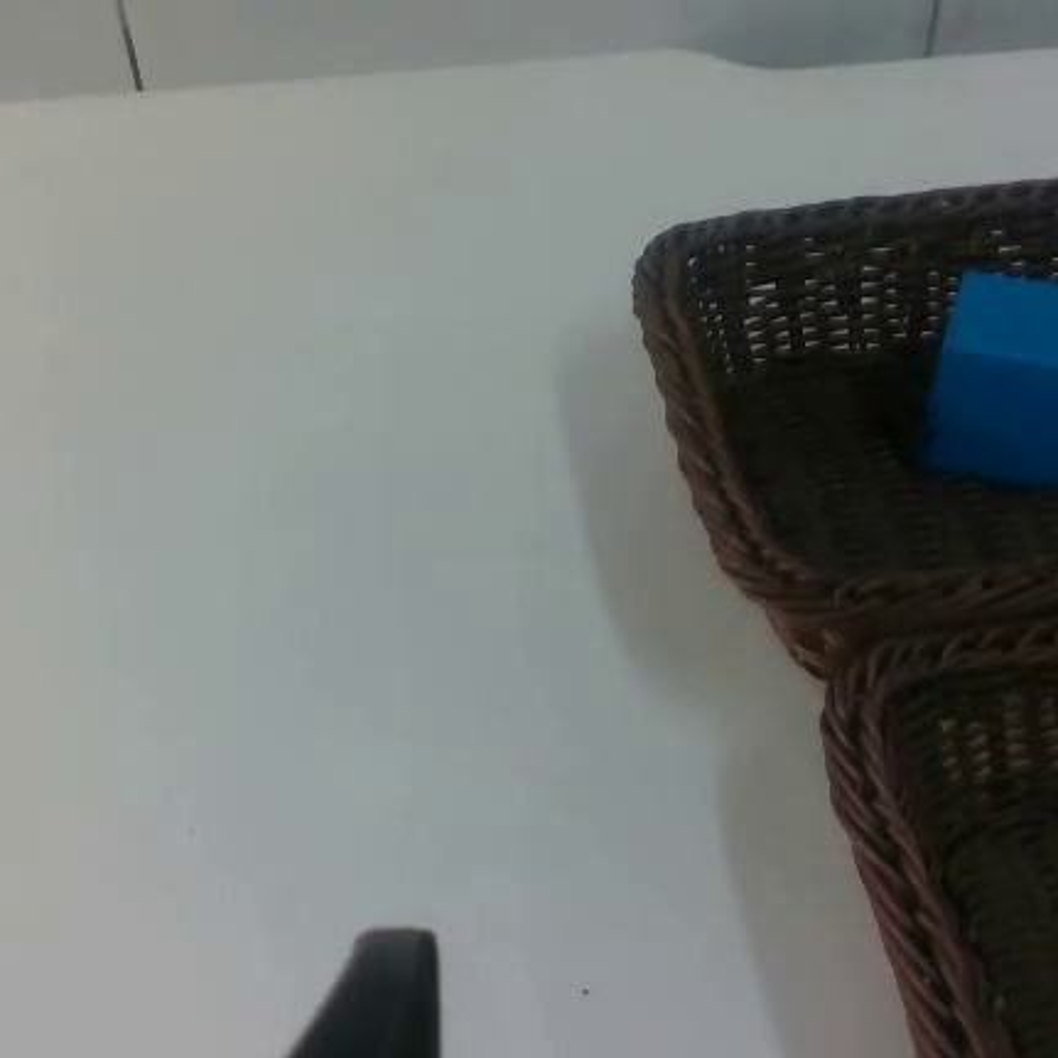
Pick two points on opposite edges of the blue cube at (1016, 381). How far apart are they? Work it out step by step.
Actual span ≈ 6.7 cm
Edges: (997, 479), (1037, 281)
Apparent span = sqrt((1037 - 997)^2 + (479 - 281)^2) = 202 px
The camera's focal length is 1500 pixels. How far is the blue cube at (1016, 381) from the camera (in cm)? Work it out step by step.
Depth = focal length * actual span / apparent span = 1500 * 6.7 / 202 = 49.8 cm
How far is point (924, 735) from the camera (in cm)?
42.8
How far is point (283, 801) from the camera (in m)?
0.469
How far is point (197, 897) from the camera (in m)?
0.448
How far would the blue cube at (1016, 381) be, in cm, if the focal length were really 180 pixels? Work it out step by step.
Depth = focal length * actual span / apparent span = 180 * 6.7 / 202 = 6.0 cm
